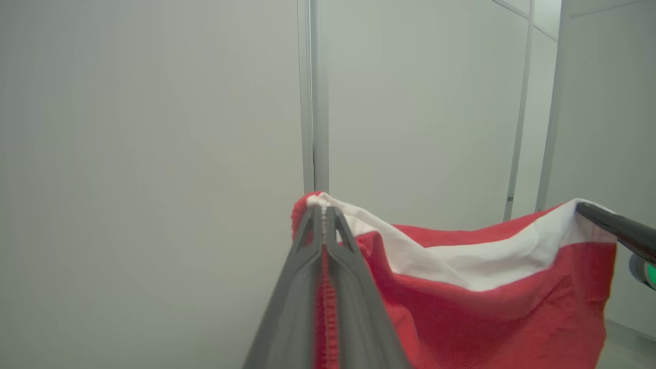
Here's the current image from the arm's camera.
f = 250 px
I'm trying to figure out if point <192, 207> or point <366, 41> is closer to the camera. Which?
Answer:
point <192, 207>
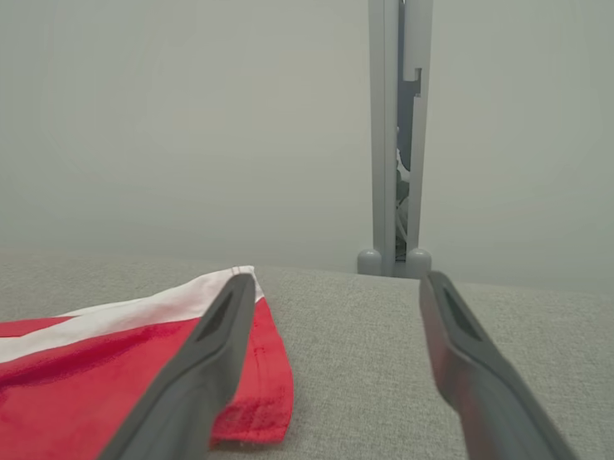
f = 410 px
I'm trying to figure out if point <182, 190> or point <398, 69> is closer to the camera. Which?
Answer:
point <398, 69>
